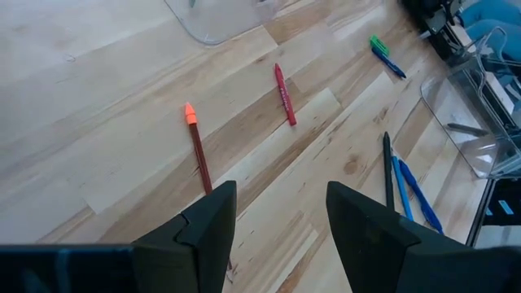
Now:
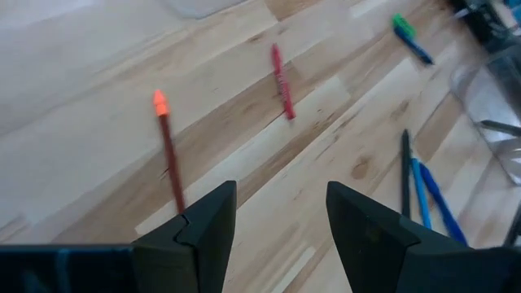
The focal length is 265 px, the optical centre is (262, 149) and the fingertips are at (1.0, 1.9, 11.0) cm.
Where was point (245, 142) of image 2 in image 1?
[258, 144]
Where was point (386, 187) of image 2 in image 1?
[372, 181]
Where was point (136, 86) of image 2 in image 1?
[170, 100]
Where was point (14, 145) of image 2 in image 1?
[78, 151]
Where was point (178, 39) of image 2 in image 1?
[201, 61]
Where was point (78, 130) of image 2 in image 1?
[127, 137]
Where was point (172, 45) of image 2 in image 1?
[196, 66]
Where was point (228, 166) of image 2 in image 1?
[245, 165]
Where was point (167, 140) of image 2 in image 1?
[196, 144]
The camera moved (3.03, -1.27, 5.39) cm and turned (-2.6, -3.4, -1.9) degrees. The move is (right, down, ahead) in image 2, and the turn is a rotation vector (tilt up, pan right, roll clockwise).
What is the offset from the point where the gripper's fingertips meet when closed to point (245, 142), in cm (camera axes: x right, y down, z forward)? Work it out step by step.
Same point in image 1: (258, 144)
Lens distortion: small
With the camera's turn undone = (258, 144) rotated by (2.6, 3.4, 1.9) degrees = (274, 132)
Shift in x = 274 - 245 = 29 px
Pixels from centre = 274 - 262 = 12 px
Depth = (focal length * move right - pixels from centre * move ahead) / shift = (265 * 3.03 - 12 * 5.39) / 29 = (802.95 - 64.68) / 29 = 738.27 / 29 = 25.5 cm
Right of the camera = (x - centre x) * depth / focal length = (245 - 262) * 25.5 / 265 = -1.6 cm
Down from the camera = (y - centre y) * depth / focal length = (142 - 149) * 25.5 / 265 = -0.7 cm
From the fingertips = (right, down, depth) - fingertips = (-1.6, -0.7, 25.5) - (1.0, 1.9, 11.0) = (-2.6, -2.6, 14.5) cm
Between the fingers? no
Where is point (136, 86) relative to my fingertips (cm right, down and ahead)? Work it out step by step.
Same point in image 1: (170, 100)
Lens distortion: small
With the camera's turn undone = (170, 100) rotated by (2.6, 3.4, 1.9) degrees = (188, 86)
Shift in x = 188 - 136 = 52 px
Pixels from centre = 188 - 262 = -74 px
Depth = (focal length * move right - pixels from centre * move ahead) / shift = (265 * 3.03 - (-74) * 5.39) / 52 = (802.95 - (-398.86)) / 52 = 1201.81 / 52 = 23.1 cm
Right of the camera = (x - centre x) * depth / focal length = (136 - 262) * 23.1 / 265 = -11.0 cm
Down from the camera = (y - centre y) * depth / focal length = (86 - 149) * 23.1 / 265 = -5.5 cm
From the fingertips = (right, down, depth) - fingertips = (-11.0, -5.5, 23.1) - (1.0, 1.9, 11.0) = (-12.0, -7.4, 12.1) cm
Between the fingers? no
